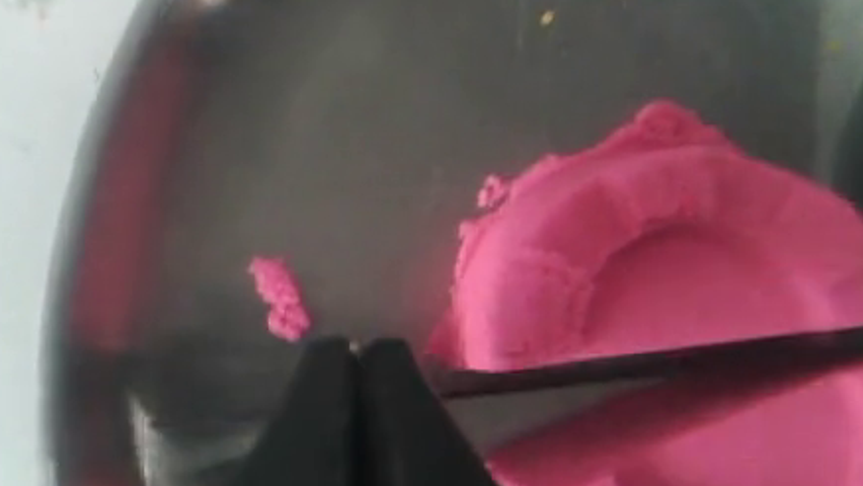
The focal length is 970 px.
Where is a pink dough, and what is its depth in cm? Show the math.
Position in the image: (273, 279)
Opposite edges: (265, 258), (295, 340)
Span in pixels = √((295 − 265)² + (340 − 258)²) = 87 px
Actual span ≈ 1.5 cm
Distance from the camera = focal length × actual span ÷ span in pixels = 970 × 1.5 ÷ 87 = 16.7 cm
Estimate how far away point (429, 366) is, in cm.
16.6
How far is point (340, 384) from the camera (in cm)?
10.1
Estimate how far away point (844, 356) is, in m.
0.15
